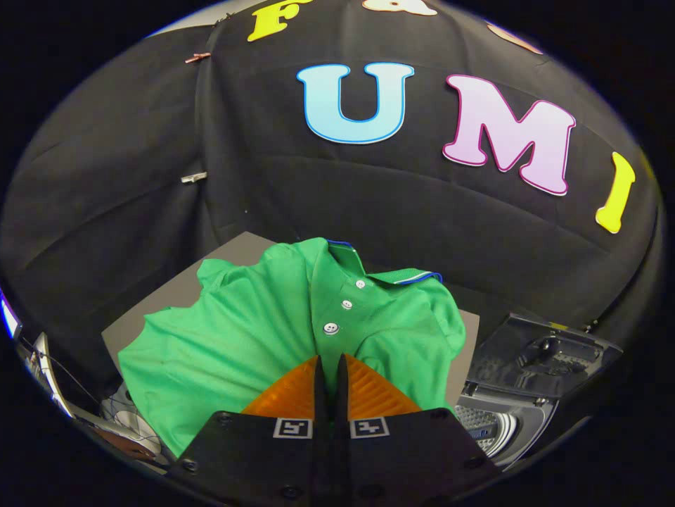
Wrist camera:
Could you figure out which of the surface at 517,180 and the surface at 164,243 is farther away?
surface at 164,243
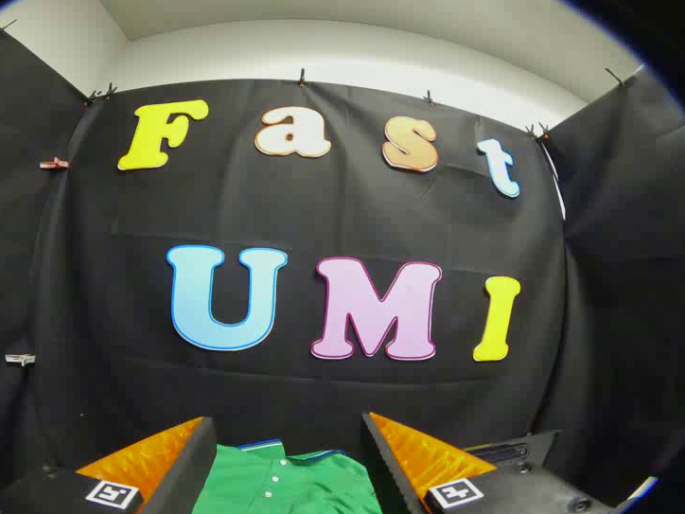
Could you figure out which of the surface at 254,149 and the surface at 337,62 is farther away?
surface at 337,62
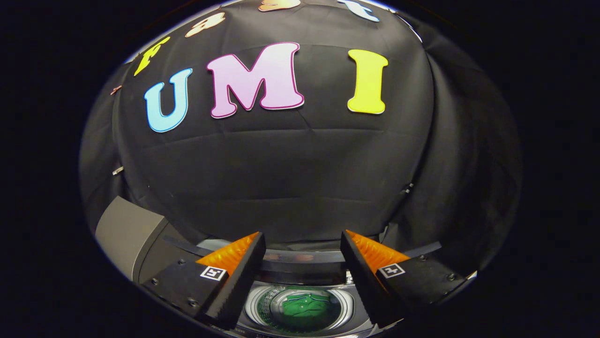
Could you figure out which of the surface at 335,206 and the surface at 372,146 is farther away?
surface at 335,206
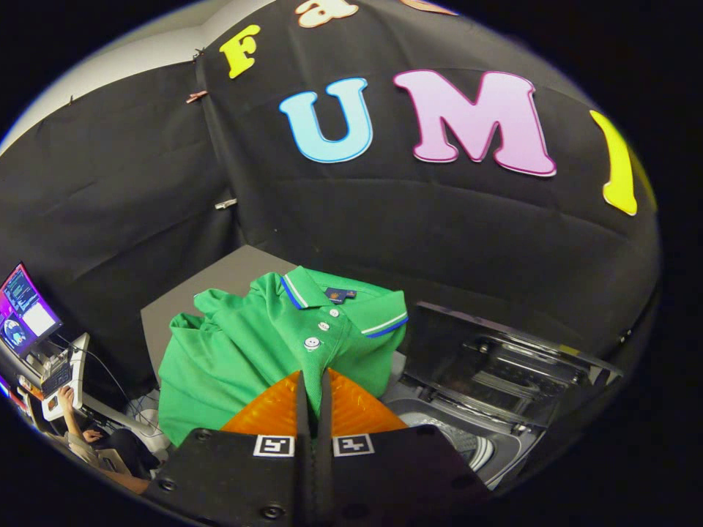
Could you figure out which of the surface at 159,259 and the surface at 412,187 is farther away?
surface at 159,259
